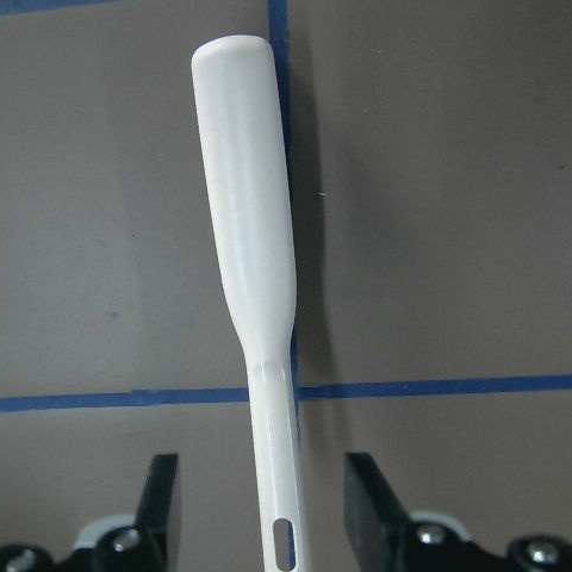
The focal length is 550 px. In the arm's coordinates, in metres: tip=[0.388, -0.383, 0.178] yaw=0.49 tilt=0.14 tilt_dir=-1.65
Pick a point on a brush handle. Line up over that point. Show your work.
Brush handle: at (232, 68)
Going straight down, the gripper lands at: (263, 351)
Error right in the picture ≈ -0.013 m
Error up in the picture ≈ 0.134 m
Picture right, in the arm's axes = (cos(yaw), sin(yaw)) = (cos(0.49), sin(0.49)) = (0.882, 0.471)
Picture up, in the arm's axes = (-sin(yaw), cos(yaw)) = (-0.471, 0.882)
Move = error right * picture right + error up * picture up = -0.013 * (0.882, 0.471) + 0.134 * (-0.471, 0.882) = (-0.075, 0.112) m
Target = tip + move = (0.388, -0.383) + (-0.075, 0.112) = (0.313, -0.271) m
Distance to move = sqrt((-0.075)^2 + 0.112^2) = 0.135 m
Lined up before moving (within 0.02 m)? 0.135 >= 0.02, so no
